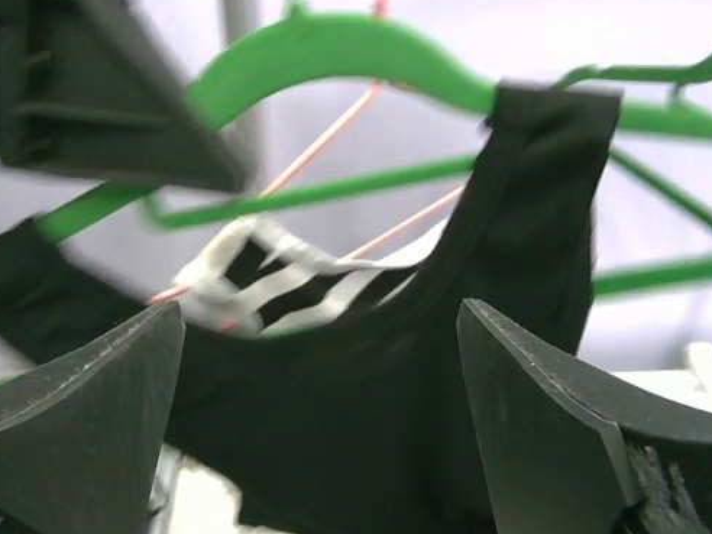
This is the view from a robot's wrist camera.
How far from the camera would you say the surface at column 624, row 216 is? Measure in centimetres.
It's 63.8 centimetres away.

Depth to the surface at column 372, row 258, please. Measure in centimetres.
Approximately 65.0 centimetres.

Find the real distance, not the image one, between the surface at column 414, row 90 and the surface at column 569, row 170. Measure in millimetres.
The distance is about 62 millimetres.

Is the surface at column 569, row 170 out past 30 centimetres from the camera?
No

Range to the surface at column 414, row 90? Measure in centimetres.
That's 20.4 centimetres.

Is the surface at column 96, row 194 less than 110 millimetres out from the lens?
No

